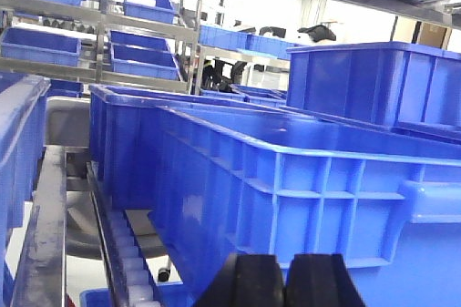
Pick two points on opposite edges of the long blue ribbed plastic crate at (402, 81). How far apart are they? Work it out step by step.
Real span ≈ 15.0 cm
Endpoints: (400, 120), (405, 44)
Span in the image = √((405 − 400)² + (120 − 44)²) = 76 px
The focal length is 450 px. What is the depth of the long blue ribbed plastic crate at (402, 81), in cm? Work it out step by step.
Depth = focal length × real span ÷ span in the image = 450 × 15.0 ÷ 76 = 88.8 cm
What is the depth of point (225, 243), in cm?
35.4
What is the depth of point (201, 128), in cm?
40.8
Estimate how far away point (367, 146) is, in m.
0.663
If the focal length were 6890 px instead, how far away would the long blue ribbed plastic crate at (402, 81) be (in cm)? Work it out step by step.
Depth = focal length × real span ÷ span in the image = 6890 × 15.0 ÷ 76 = 1359.9 cm
